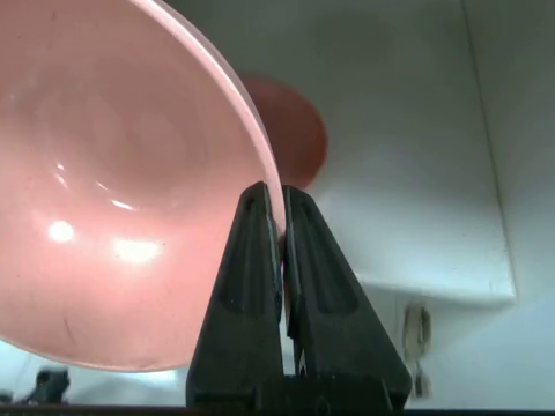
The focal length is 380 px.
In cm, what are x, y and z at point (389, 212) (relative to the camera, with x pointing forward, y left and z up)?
(34.2, -9.6, -0.4)

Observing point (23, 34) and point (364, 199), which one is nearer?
point (23, 34)

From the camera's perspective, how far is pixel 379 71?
0.463m

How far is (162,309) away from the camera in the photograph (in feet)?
0.520

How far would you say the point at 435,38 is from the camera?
1.643 ft

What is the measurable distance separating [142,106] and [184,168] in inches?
1.14

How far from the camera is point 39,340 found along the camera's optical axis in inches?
5.90

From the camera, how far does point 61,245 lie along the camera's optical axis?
165mm

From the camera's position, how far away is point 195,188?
158mm

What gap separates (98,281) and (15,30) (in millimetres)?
104

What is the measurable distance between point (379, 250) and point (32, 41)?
0.272m

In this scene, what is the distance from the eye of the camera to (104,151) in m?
0.159

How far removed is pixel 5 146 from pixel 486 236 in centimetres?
34.4

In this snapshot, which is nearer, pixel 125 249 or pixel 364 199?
pixel 125 249

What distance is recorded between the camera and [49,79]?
13.8 centimetres

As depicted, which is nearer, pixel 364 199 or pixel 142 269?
pixel 142 269

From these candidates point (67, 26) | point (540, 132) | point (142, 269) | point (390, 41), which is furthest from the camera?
point (390, 41)

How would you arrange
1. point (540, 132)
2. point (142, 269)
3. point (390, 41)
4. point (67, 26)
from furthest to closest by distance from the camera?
point (390, 41) → point (540, 132) → point (142, 269) → point (67, 26)

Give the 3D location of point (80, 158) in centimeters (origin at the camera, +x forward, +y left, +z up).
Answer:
(16.0, 8.7, 2.2)

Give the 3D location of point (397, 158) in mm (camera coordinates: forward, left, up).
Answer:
(385, -117, 49)

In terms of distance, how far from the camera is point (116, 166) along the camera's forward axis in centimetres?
16.2

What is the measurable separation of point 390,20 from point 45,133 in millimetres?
493
